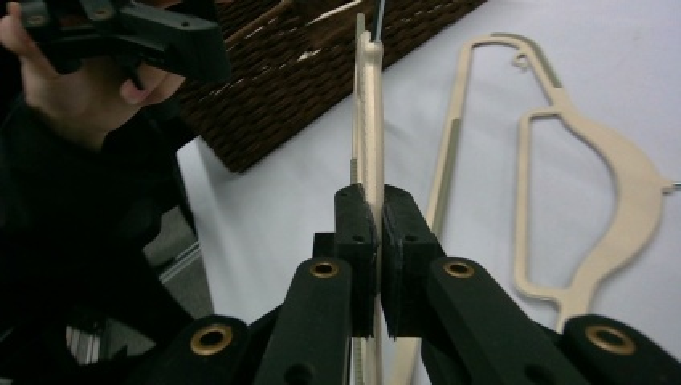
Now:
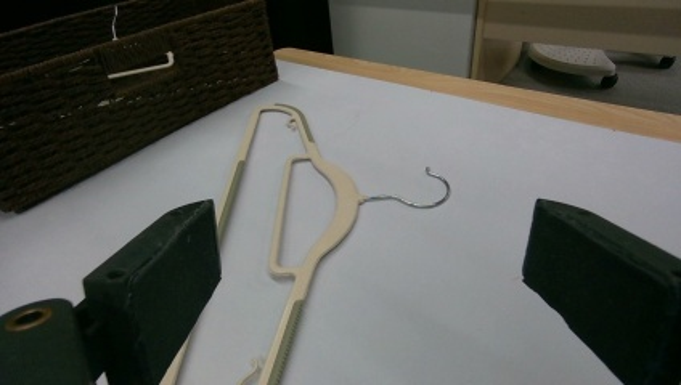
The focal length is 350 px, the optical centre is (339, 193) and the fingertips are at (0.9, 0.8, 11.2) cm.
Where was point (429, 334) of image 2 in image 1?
out of view
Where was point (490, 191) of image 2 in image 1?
out of view
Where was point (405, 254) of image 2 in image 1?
out of view
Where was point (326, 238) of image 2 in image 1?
[608, 249]
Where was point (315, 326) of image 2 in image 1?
out of view
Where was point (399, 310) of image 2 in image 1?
out of view
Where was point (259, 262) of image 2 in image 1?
[495, 269]
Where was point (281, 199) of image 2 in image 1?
[520, 177]
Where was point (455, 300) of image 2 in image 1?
out of view
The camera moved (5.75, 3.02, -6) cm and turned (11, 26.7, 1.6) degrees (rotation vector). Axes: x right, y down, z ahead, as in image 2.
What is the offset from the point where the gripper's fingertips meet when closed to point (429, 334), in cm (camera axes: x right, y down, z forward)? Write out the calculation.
Match in image 1: out of view, so can't triangulate
Estimated depth ≈ 21.2 cm
Right of the camera = (x − centre x) × depth ÷ focal length = (429 − 339) × 21.2 ÷ 350 = 5.5 cm
Down from the camera = (y − centre y) × depth ÷ focal length = (334 − 193) × 21.2 ÷ 350 = 8.5 cm
Offset = (right, down, depth) − fingertips = (5.5, 8.5, 21.2) − (0.9, 0.8, 11.2) = (4.6, 7.7, 10.0) cm
Would the fingertips close on that exact spot? no
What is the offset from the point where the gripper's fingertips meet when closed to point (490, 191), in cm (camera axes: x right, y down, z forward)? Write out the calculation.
Match in image 1: out of view, so can't triangulate
Estimated depth ≈ 29.9 cm
Right of the camera = (x − centre x) × depth ÷ focal length = (490 − 339) × 29.9 ÷ 350 = 12.9 cm
Down from the camera = (y − centre y) × depth ÷ focal length = (191 − 193) × 29.9 ÷ 350 = -0.2 cm
Offset = (right, down, depth) − fingertips = (12.9, -0.2, 29.9) − (0.9, 0.8, 11.2) = (12.0, -1.0, 18.7) cm
Would the fingertips close on that exact spot? no
